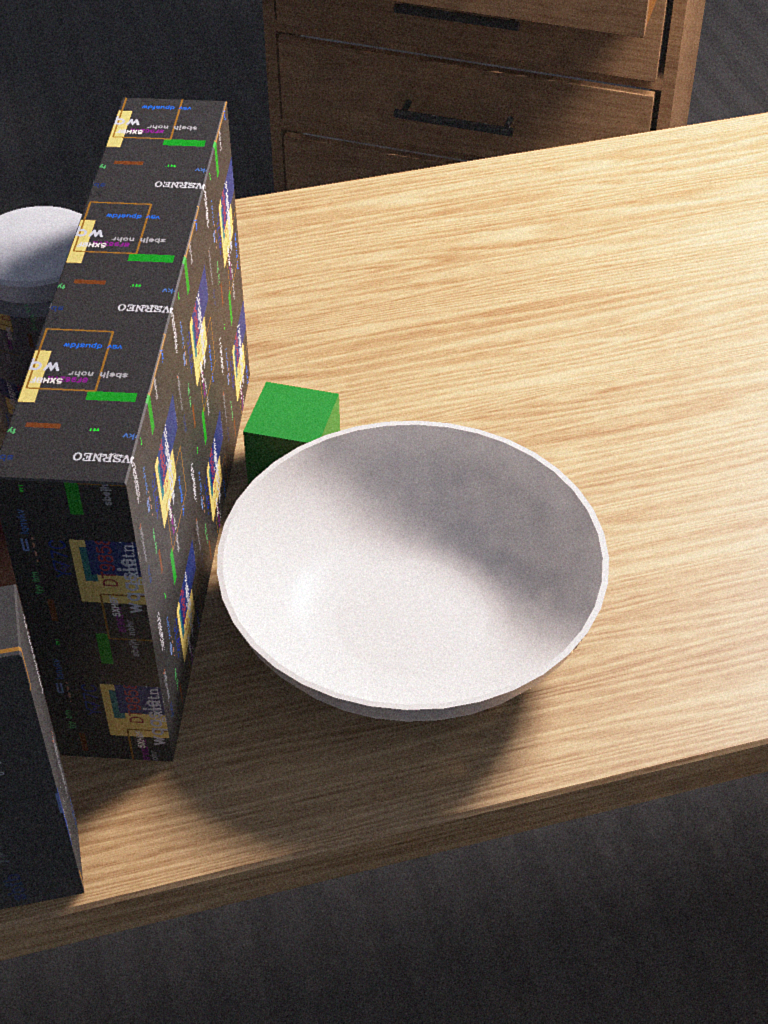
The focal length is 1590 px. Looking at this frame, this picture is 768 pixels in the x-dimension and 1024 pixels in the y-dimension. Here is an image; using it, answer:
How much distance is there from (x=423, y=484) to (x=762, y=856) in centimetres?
80.4

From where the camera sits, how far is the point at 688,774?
2.565ft

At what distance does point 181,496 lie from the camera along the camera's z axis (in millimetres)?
761

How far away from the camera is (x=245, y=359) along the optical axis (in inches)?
37.42

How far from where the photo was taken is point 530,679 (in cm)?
74.2

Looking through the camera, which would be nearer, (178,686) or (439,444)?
(178,686)

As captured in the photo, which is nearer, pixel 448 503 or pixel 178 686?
pixel 178 686

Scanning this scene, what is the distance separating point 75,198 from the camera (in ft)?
7.48

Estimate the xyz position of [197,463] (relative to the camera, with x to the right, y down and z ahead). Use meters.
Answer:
(-0.094, -0.024, 0.801)

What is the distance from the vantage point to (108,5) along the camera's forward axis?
8.759ft

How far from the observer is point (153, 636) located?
27.90 inches

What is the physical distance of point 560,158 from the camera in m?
1.14

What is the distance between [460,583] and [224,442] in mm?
155

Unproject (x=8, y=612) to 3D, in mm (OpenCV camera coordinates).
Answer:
(-145, 39, 615)

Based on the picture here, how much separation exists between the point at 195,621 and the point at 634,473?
0.886 feet

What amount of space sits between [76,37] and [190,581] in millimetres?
2014

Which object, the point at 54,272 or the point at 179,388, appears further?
the point at 54,272
